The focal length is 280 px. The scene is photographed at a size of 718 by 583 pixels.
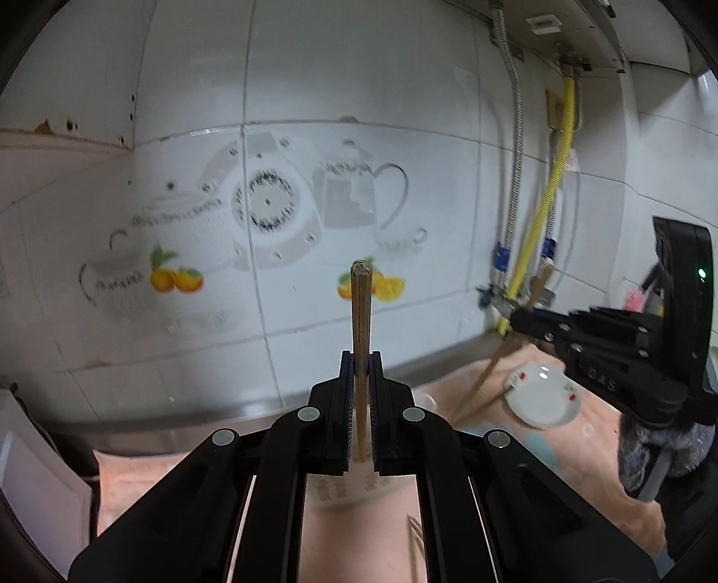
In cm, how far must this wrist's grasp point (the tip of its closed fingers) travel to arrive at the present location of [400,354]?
32.5

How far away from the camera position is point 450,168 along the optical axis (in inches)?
13.63

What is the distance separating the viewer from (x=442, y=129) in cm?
31.7

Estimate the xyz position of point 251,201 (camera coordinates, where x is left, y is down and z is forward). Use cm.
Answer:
(11.6, -9.3, 26.3)

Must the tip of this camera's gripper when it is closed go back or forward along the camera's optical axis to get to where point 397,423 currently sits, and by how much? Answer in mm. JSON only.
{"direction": "back", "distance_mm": 55}

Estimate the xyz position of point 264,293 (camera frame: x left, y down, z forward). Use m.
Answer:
(0.113, 0.004, 0.309)

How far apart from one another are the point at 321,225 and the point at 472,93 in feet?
1.006

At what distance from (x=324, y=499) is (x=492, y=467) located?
333 millimetres

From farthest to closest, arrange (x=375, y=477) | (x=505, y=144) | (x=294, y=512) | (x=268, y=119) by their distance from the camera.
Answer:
1. (x=505, y=144)
2. (x=375, y=477)
3. (x=268, y=119)
4. (x=294, y=512)

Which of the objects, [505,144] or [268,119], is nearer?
[268,119]

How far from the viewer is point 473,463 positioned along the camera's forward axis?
0.201 feet

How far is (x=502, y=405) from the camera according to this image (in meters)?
0.473

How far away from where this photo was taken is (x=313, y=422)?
0.072 meters

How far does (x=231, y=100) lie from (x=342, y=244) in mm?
213

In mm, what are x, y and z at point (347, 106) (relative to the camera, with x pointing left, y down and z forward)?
(16, -205, 261)

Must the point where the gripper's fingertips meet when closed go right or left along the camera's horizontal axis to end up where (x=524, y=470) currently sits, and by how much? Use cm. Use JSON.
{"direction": "right", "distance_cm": 4.1}

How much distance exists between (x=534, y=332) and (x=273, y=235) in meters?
0.267

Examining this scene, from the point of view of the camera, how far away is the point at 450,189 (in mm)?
360

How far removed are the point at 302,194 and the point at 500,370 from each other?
0.510 m

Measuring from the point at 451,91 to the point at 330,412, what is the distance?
407 mm

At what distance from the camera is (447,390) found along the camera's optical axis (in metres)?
0.481

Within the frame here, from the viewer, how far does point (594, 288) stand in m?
0.468

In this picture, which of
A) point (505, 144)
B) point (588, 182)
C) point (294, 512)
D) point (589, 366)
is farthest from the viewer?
point (588, 182)

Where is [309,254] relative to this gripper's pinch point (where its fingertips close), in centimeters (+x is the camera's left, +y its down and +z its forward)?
(6.0, -7.6, 18.3)

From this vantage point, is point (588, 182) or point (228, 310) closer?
point (228, 310)

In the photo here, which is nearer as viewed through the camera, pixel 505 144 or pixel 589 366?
pixel 589 366

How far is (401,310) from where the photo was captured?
40.7 centimetres
